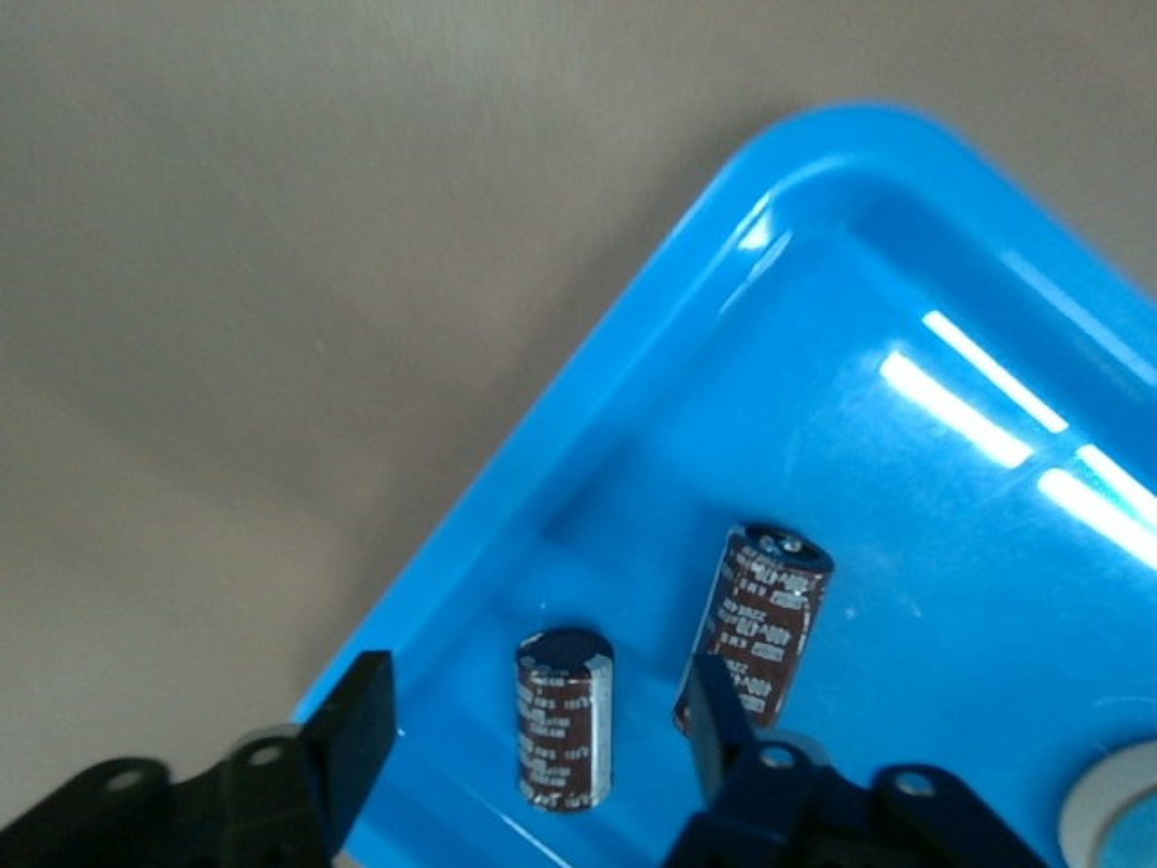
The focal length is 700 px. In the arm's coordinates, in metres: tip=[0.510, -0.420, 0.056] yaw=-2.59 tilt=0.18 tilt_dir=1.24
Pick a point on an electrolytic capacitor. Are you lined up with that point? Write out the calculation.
Electrolytic capacitor: at (564, 668)
Where the gripper would land: (577, 602)
Offset right in the picture ≈ 0.000 m
Offset up in the picture ≈ -0.010 m
Picture right, in the arm's axes = (cos(yaw), sin(yaw)) = (cos(-2.59), sin(-2.59)) = (-0.852, -0.524)
Picture up, in the arm's axes = (-sin(yaw), cos(yaw)) = (0.524, -0.852)
Move = offset right × picture right + offset up × picture up = 0.000 × (-0.852, -0.524) + (-0.010) × (0.524, -0.852) = (-0.005, 0.009) m
Target = tip + move = (0.510, -0.420) + (-0.005, 0.009) = (0.505, -0.411) m
Distance to move = √((-0.005)² + 0.009²) = 0.010 m
Lined up (within 0.02 m)? 0.010 < 0.02, so yes
